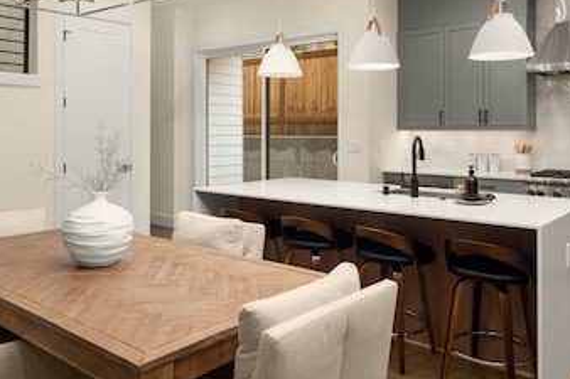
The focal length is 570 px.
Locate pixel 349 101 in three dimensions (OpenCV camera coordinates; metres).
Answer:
(0.66, -0.89, 5.72)

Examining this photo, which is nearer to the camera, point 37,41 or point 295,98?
point 37,41

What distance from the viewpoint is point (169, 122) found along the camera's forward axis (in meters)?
7.39

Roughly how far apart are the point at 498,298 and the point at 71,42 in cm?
435

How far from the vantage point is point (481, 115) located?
5.40 metres

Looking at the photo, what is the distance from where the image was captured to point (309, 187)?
4020 millimetres

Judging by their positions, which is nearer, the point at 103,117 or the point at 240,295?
the point at 240,295

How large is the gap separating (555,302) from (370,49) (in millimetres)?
1914

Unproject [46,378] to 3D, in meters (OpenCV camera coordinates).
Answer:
(-0.77, 0.61, 1.89)

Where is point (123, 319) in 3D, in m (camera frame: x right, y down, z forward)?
(-0.47, 0.38, 1.71)

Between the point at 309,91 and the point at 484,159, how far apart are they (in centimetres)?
209

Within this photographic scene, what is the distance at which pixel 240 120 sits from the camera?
7.29 m

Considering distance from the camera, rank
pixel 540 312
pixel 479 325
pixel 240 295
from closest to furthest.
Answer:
pixel 240 295
pixel 540 312
pixel 479 325

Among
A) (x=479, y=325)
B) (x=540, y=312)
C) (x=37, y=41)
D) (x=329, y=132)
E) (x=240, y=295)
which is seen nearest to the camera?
(x=240, y=295)

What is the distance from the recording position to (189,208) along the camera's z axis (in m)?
7.45

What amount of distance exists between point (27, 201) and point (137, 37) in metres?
1.96

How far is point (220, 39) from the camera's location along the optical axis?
274 inches

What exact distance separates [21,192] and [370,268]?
10.7 ft

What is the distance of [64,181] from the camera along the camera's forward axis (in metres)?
5.36

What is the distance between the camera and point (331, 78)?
6.20m

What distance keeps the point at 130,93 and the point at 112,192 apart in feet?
3.36

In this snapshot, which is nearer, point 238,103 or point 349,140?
point 349,140

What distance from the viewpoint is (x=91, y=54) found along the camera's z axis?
5.50 metres
